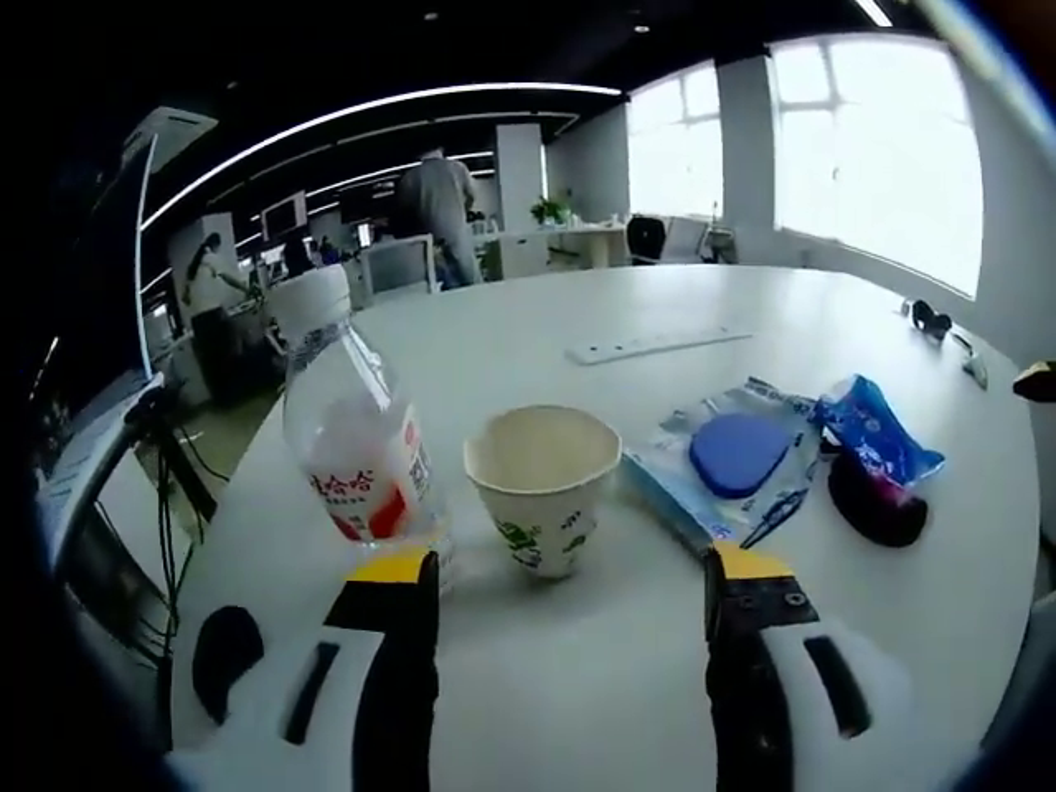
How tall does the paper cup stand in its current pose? Its top is 0.081 m up.
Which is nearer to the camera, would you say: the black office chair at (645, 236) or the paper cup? The paper cup is closer.
